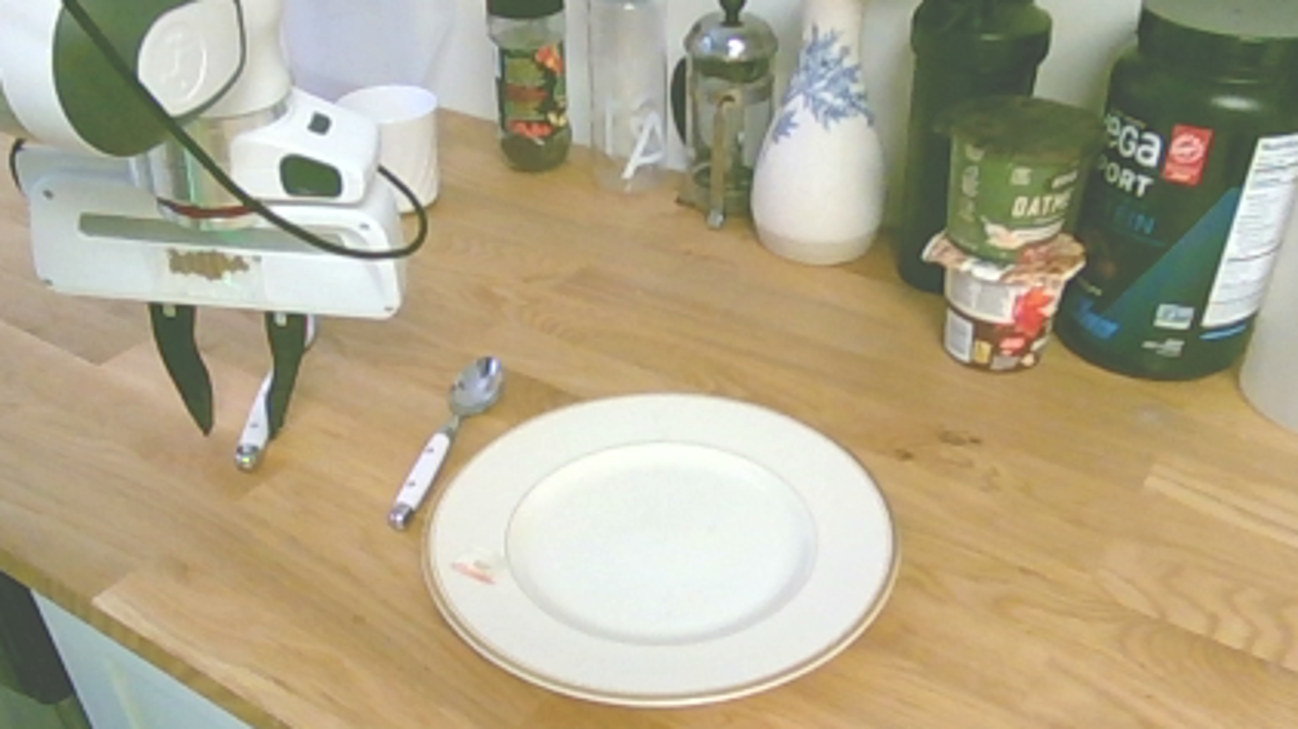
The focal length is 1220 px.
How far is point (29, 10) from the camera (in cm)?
47.1
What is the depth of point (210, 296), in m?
0.68
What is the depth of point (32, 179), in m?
0.63
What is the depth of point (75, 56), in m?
0.48
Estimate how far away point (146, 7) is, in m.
0.49
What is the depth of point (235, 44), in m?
0.55
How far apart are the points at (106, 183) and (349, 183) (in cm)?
13.0
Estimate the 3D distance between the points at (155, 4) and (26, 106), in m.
0.07
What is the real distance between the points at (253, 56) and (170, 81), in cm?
8.8
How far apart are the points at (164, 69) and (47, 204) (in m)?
0.18
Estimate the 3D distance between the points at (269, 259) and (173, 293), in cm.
6.0
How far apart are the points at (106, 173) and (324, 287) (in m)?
0.12
